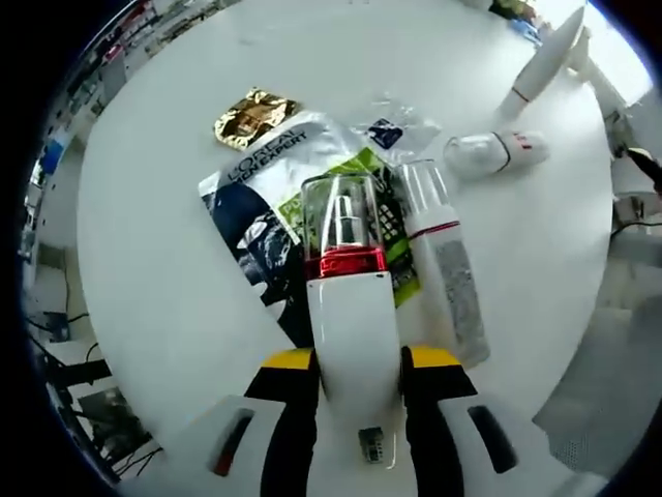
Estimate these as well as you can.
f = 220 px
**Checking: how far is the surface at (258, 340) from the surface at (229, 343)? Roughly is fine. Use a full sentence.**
The distance from the surface at (258, 340) to the surface at (229, 343) is 1 inch.

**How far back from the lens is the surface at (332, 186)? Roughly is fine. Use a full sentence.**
The distance between the lens and the surface at (332, 186) is 4 inches.

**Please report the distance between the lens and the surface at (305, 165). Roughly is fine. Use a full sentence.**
From where the picture was taken, the surface at (305, 165) is about 5 inches away.

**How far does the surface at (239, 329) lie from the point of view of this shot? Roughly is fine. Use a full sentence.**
The distance between the lens and the surface at (239, 329) is 5 inches.

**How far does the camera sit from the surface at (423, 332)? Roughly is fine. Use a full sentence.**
Looking through the camera, the surface at (423, 332) is about 5 inches away.

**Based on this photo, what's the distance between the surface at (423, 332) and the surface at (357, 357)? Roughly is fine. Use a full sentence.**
Going straight from the surface at (423, 332) to the surface at (357, 357) covers 2 inches.

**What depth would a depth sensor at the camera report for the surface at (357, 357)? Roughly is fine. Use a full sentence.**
The estimated depth of the surface at (357, 357) from the camera is 3 inches.

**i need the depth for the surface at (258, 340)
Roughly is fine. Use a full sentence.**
The distance between the lens and the surface at (258, 340) is 5 inches.

